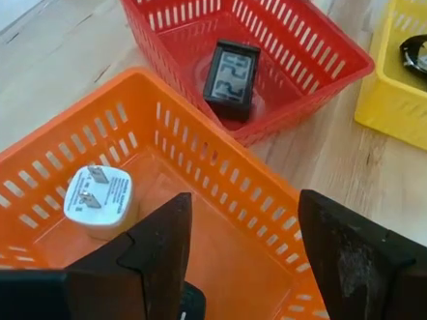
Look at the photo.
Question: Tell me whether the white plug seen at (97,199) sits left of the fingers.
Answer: yes

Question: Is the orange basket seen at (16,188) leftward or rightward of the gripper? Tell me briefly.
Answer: Left, no doubt.

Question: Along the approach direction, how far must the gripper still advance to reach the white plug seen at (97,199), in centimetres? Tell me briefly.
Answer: 3.9 cm.

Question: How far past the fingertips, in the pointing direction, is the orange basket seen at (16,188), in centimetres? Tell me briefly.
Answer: Approximately 3.3 cm.

